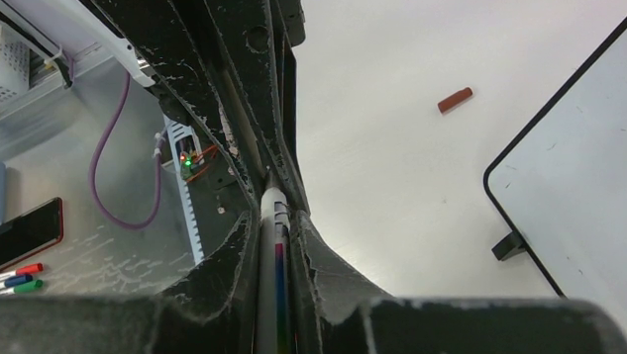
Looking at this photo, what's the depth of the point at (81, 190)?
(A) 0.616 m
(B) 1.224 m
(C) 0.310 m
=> A
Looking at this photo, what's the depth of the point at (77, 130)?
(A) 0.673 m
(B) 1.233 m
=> A
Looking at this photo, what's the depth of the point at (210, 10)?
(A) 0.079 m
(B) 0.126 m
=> B
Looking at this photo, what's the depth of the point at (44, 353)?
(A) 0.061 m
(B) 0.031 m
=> B
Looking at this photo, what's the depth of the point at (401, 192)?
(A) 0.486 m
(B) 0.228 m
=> A
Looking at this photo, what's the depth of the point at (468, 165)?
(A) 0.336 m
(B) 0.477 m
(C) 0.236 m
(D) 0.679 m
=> B
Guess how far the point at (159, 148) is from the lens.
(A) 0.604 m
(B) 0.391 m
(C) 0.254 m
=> A
